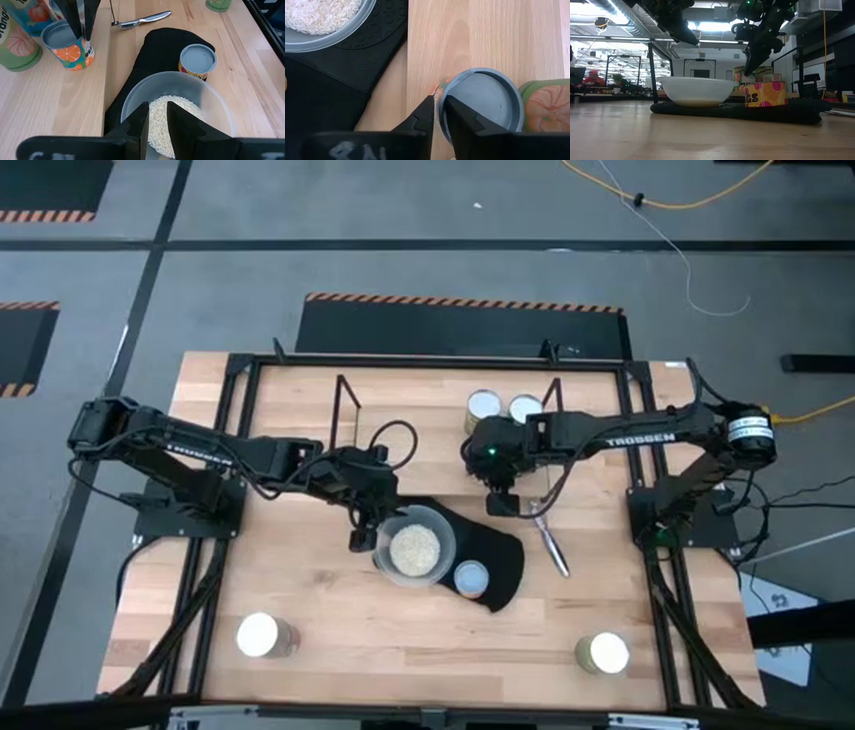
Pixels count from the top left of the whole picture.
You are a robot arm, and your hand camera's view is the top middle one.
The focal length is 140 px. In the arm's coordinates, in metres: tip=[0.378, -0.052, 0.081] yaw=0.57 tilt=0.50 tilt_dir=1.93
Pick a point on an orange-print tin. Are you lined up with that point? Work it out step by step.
Orange-print tin: at (480, 104)
Where the gripper would land: (440, 104)
Error right in the image ≈ 0.031 m
Error up in the image ≈ -0.001 m
Image right, in the arm's axes = (cos(yaw), sin(yaw)) = (cos(0.57), sin(0.57)) = (0.842, 0.540)
Image up, in the arm's axes = (-sin(yaw), cos(yaw)) = (-0.540, 0.842)
Move = error right * image right + error up * image up = 0.031 * (0.842, 0.540) + (-0.001) * (-0.540, 0.842) = (0.027, 0.016) m
Goal = tip + move = (0.378, -0.052) + (0.027, 0.016) = (0.405, -0.036) m
Distance to move = sqrt(0.027^2 + 0.016^2) = 0.031 m
Lined up (within 0.02 m)? 0.031 >= 0.02, so no
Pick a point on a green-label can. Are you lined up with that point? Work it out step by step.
Green-label can: at (548, 104)
Where the gripper would land: (440, 104)
Error right in the image ≈ 0.101 m
Error up in the image ≈ -0.002 m
Image right, in the arm's axes = (cos(yaw), sin(yaw)) = (cos(0.57), sin(0.57)) = (0.842, 0.540)
Image up, in the arm's axes = (-sin(yaw), cos(yaw)) = (-0.540, 0.842)
Move = error right * image right + error up * image up = 0.101 * (0.842, 0.540) + (-0.002) * (-0.540, 0.842) = (0.086, 0.053) m
Goal = tip + move = (0.378, -0.052) + (0.086, 0.053) = (0.464, 0.001) m
Distance to move = sqrt(0.086^2 + 0.053^2) = 0.101 m
Lined up (within 0.02 m)? 0.101 >= 0.02, so no
